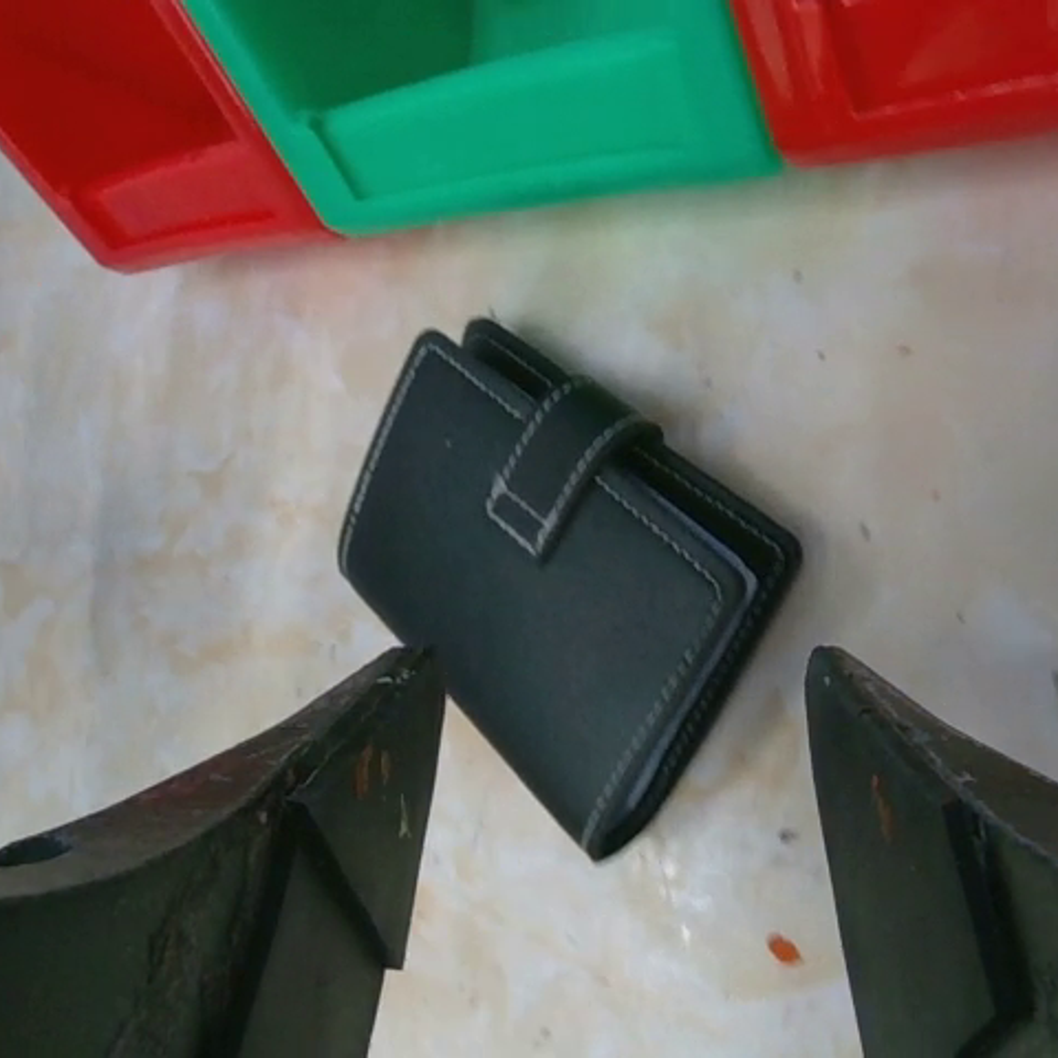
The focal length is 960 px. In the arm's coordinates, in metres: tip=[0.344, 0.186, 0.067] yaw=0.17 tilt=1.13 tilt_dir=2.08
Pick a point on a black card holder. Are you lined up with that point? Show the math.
Black card holder: at (554, 556)
Where the gripper would land if it went straight down: (733, 670)
Gap right in the image ≈ -0.037 m
Gap up in the image ≈ 0.023 m
Image right, in the arm's axes = (cos(yaw), sin(yaw)) = (cos(0.17), sin(0.17)) = (0.986, 0.169)
Image up, in the arm's axes = (-sin(yaw), cos(yaw)) = (-0.169, 0.986)
Move = gap right · image right + gap up · image up = -0.037 · (0.986, 0.169) + 0.023 · (-0.169, 0.986) = (-0.040, 0.016) m
Goal = tip + move = (0.344, 0.186) + (-0.040, 0.016) = (0.304, 0.202) m
Length of the move = √((-0.040)² + 0.016²) = 0.043 m
Lined up (within 0.02 m)? 0.043 ≥ 0.02, so no
